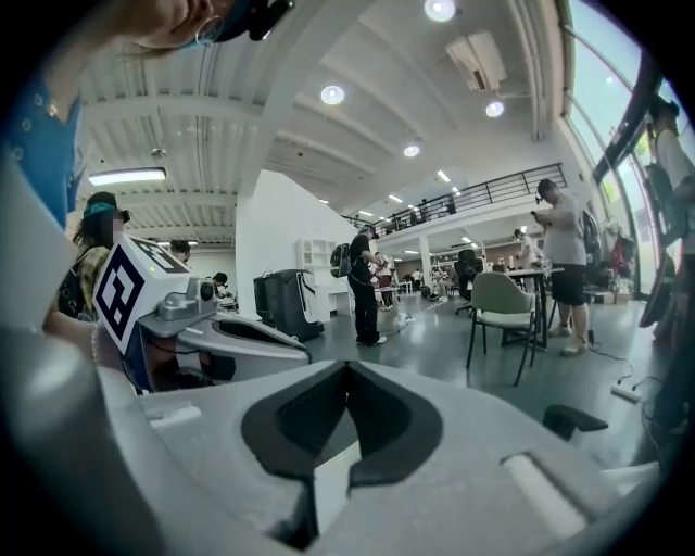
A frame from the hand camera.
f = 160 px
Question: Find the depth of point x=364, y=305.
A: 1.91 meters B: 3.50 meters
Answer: A: 1.91 meters

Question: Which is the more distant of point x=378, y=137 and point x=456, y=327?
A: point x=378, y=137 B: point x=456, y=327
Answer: A: point x=378, y=137

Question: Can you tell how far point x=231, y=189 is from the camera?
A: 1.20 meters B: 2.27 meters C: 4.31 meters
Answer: B: 2.27 meters

